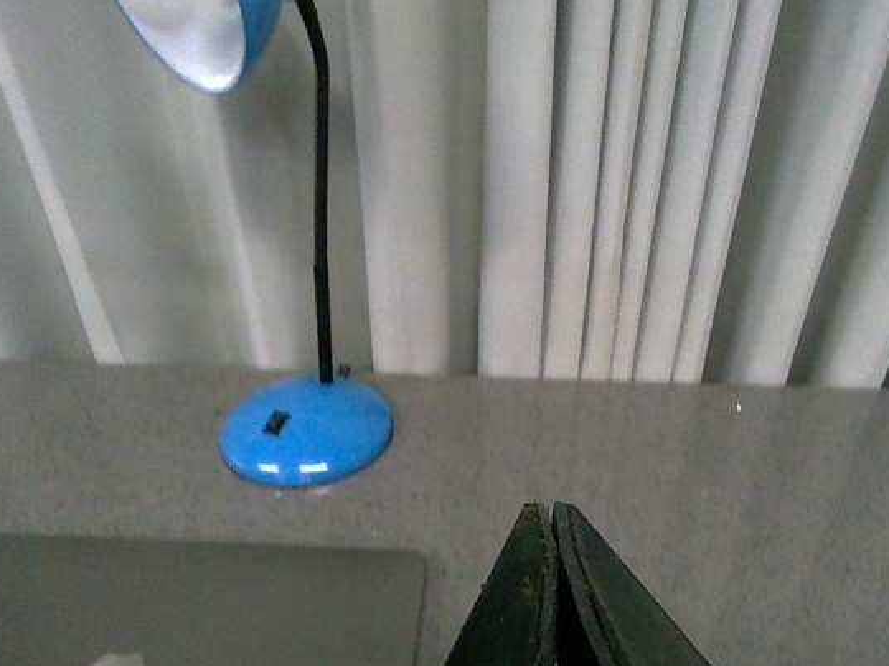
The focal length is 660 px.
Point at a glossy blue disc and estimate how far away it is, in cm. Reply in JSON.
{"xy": [302, 432], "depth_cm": 50.6}
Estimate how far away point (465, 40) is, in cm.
50.3
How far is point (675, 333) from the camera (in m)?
0.597
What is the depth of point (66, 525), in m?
0.454
